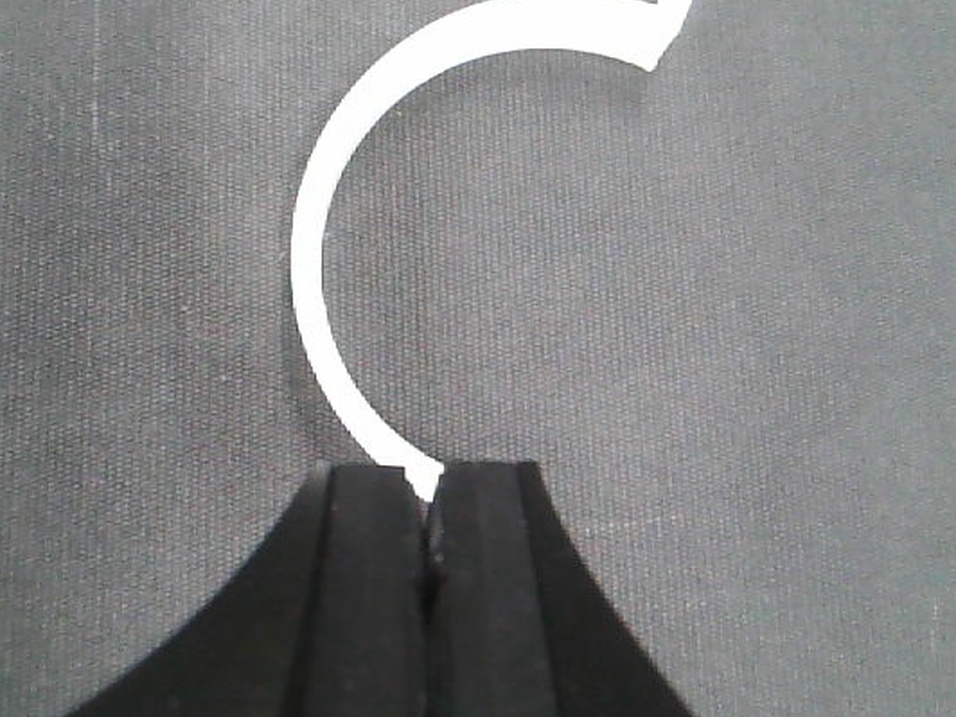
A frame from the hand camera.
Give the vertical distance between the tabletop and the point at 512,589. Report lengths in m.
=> Its height is 0.188 m.
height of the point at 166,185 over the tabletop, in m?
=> Its height is 0.000 m.
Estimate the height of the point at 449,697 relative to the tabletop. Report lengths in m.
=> Its height is 0.199 m.
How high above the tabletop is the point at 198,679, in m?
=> Its height is 0.199 m.
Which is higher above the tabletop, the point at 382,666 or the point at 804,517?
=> The point at 382,666 is higher.
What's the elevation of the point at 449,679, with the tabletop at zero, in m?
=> It's 0.198 m up.
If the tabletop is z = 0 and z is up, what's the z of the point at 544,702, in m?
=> It's 0.201 m up.
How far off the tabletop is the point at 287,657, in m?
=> Its height is 0.196 m.
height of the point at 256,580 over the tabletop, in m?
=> Its height is 0.185 m.
